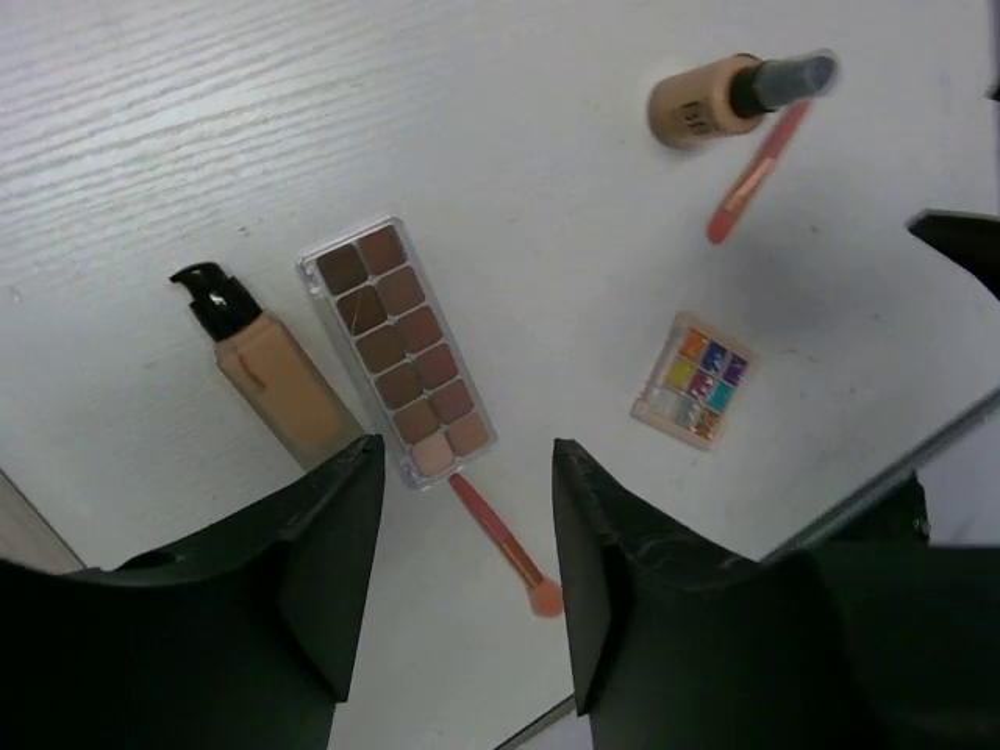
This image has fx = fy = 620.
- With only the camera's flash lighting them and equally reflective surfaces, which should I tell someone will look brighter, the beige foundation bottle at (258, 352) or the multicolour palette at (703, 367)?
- the beige foundation bottle
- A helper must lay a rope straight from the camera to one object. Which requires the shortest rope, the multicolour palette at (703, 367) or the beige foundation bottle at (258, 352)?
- the beige foundation bottle
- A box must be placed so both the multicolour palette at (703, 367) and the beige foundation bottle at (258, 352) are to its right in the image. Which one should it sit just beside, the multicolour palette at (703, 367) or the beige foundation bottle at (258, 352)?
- the beige foundation bottle
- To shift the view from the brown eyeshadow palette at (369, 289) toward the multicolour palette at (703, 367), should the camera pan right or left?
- right
